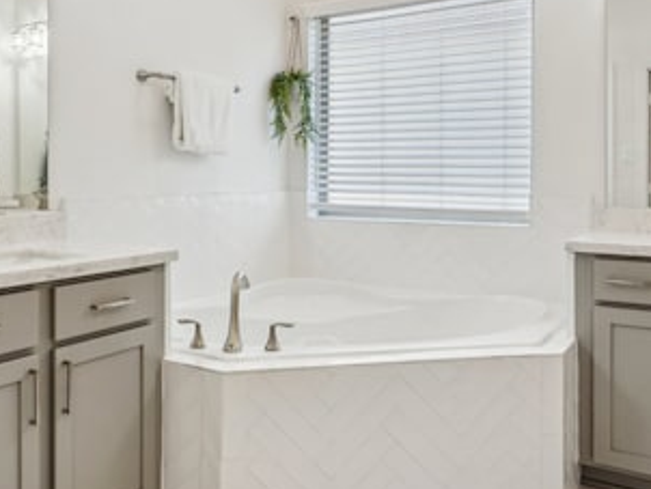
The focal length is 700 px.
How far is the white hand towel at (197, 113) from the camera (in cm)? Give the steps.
Edges: (201, 72), (201, 155)
Physical size ≈ 35.0 cm
Size in pixels = 155 − 72 = 83 px
Depth = focal length × physical size ÷ size in pixels = 700 × 35.0 ÷ 83 = 295.2 cm
